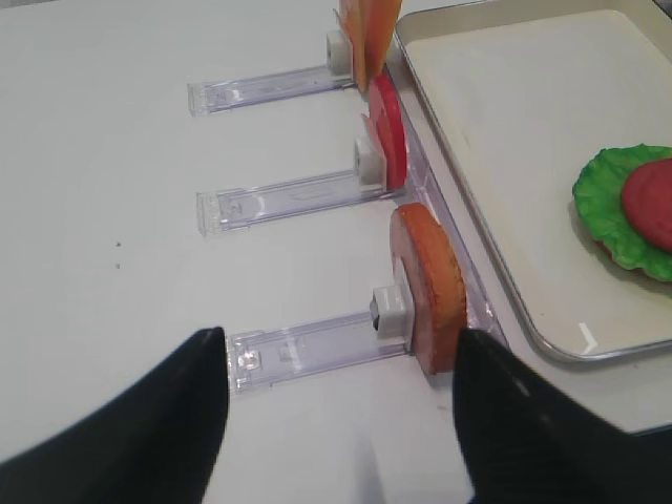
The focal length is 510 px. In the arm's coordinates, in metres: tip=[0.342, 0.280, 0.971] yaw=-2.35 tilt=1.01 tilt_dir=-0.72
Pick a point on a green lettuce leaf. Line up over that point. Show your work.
Green lettuce leaf: pixel (601, 183)
Where the gripper would land: (371, 494)
Offset right in the image: about 0.174 m
Offset up in the image: about 0.194 m
Image right, in the arm's axes = (cos(yaw), sin(yaw)) = (cos(-2.35), sin(-2.35)) = (-0.703, -0.711)
Image up, in the arm's axes = (-sin(yaw), cos(yaw)) = (0.711, -0.703)
Move = offset right * image right + offset up * image up = 0.174 * (-0.703, -0.711) + 0.194 * (0.711, -0.703) = (0.016, -0.260) m
Target = tip + move = (0.342, 0.280) + (0.016, -0.260) = (0.358, 0.020) m
Length of the move = sqrt(0.016^2 + (-0.260)^2) = 0.260 m
Already lined up (within 0.02 m)? 0.260 >= 0.02, so no
